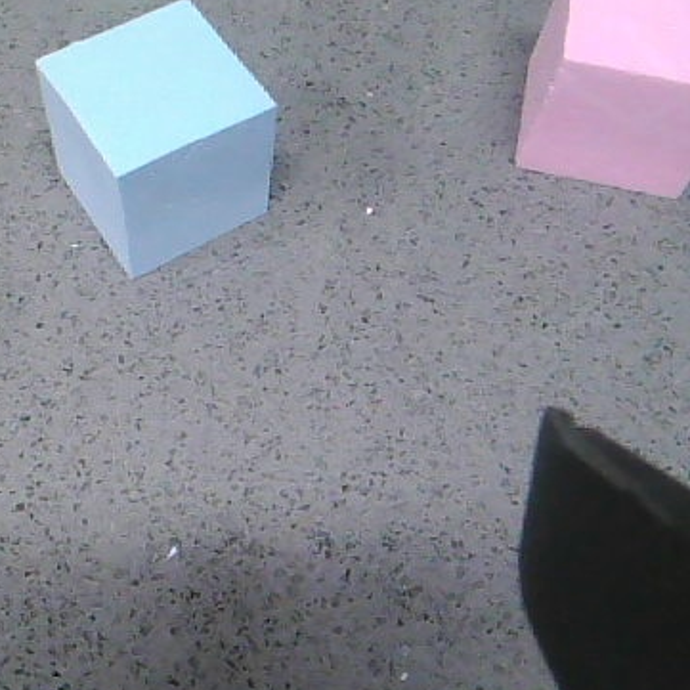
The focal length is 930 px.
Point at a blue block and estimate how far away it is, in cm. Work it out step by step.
Location: (163, 125)
Edge pixels: (113, 29), (217, 236)
Size in the image = sqrt((217 - 113)**2 + (236 - 29)**2) = 232 px
Actual size ~ 8.2 cm
Depth = focal length * actual size / size in the image = 930 * 8.2 / 232 = 32.9 cm
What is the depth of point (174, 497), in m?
0.298
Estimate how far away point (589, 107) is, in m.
0.336
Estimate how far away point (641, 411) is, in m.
0.317
